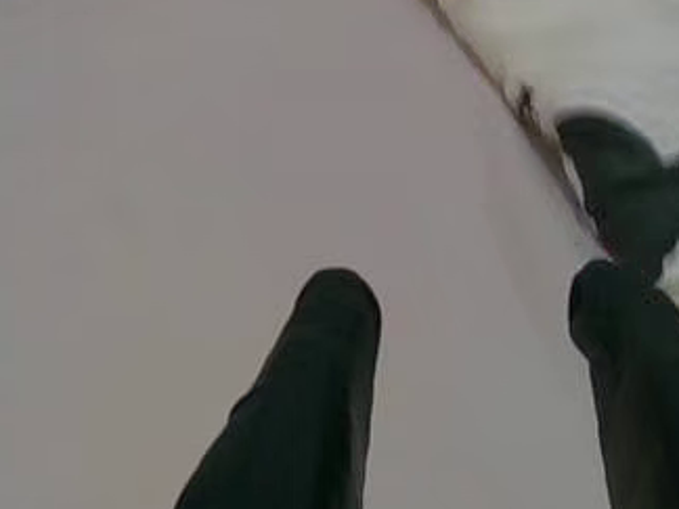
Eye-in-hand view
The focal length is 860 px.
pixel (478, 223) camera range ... 45 cm.
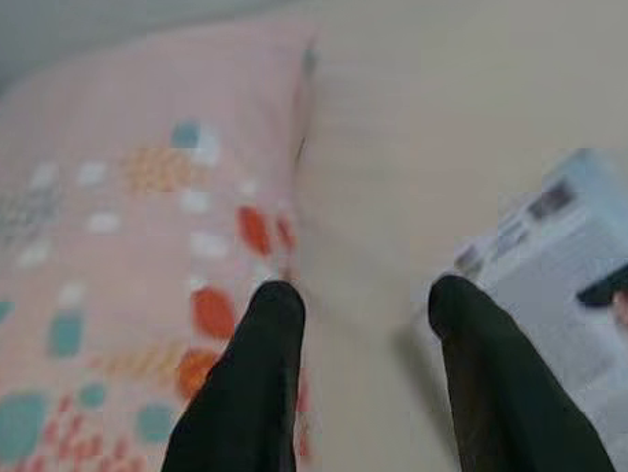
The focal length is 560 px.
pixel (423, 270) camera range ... 41 cm.
